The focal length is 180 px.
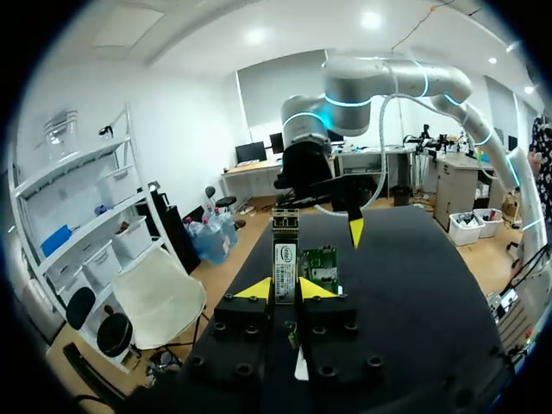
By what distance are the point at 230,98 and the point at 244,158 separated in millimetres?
1243

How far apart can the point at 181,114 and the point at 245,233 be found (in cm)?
192.8

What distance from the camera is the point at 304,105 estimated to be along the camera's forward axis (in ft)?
1.141

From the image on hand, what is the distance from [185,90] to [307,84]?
192.3 cm

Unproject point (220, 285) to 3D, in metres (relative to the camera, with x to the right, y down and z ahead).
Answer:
(-0.593, 0.696, 1.513)

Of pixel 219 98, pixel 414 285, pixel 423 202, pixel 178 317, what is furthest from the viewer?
pixel 219 98

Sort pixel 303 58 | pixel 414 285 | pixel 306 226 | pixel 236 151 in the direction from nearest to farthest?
pixel 414 285, pixel 306 226, pixel 303 58, pixel 236 151

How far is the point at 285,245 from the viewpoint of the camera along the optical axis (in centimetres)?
10.0

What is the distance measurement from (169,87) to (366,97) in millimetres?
2636

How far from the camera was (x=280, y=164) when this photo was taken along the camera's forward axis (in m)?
2.523

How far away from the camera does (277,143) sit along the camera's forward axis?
2.850 meters

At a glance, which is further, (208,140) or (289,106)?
(208,140)

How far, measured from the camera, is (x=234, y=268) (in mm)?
1731

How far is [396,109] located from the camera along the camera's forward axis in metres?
2.165

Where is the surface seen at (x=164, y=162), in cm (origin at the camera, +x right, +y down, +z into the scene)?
(-146.7, -59.3, 181.5)

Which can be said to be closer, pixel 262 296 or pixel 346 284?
pixel 262 296

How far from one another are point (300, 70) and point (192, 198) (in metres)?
2.647

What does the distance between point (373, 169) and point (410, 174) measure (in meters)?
0.590

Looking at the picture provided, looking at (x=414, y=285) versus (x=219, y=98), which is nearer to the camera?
(x=414, y=285)

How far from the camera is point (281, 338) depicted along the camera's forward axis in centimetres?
30.0

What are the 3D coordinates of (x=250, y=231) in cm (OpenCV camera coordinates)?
(-45.6, 27.8, 241.9)

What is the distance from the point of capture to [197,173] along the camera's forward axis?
7.774 ft

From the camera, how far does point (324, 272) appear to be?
1.084 ft
